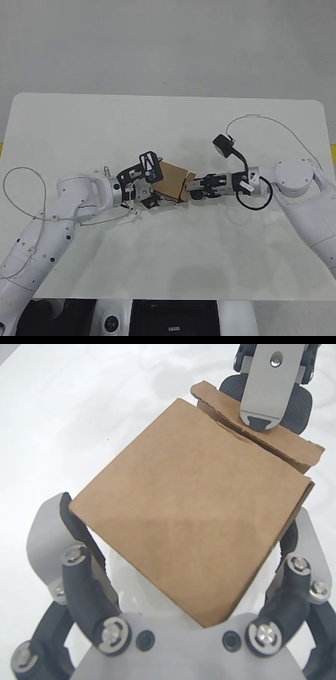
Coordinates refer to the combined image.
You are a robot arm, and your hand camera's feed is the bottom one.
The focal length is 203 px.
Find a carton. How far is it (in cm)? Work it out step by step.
Location: (195, 514)
Edge pixels: (121, 451), (265, 559)
Size in the image = √((265 − 121)² + (559 − 451)²) = 180 px
Actual size ≈ 8.5 cm
Depth = focal length × actual size / size in the image = 203 × 8.5 / 180 = 9.6 cm
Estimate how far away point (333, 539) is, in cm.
16.5
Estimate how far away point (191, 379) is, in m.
0.226
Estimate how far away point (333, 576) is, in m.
0.154
